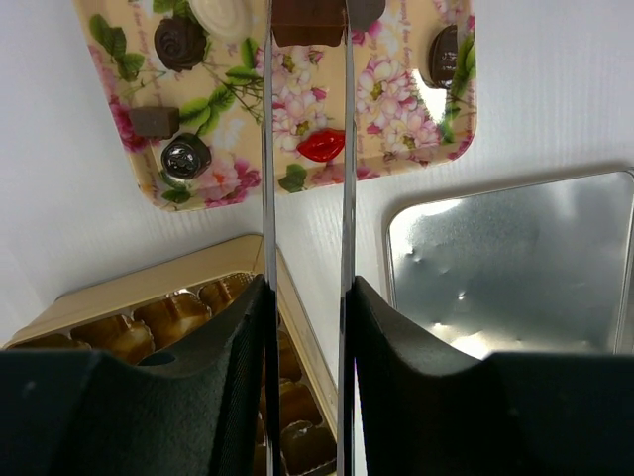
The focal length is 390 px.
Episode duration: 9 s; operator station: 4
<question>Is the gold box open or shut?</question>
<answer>Open</answer>
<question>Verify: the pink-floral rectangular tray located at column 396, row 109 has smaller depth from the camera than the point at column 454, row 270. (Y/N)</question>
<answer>Y.</answer>
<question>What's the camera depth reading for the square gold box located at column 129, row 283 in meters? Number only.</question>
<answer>0.261</answer>
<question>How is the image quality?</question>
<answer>Slightly soft, with some bright glare</answer>
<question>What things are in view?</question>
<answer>A floral tray holding chocolates and a red lip-shaped piece, a gold box with a moulded insert, a plain silver tray or lid, and a dark gripper.</answer>
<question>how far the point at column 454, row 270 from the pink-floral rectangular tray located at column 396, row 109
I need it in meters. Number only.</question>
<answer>0.124</answer>
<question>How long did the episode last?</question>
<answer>The episode lasted 9 s.</answer>
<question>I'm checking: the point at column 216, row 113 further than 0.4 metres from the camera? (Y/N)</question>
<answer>N.</answer>
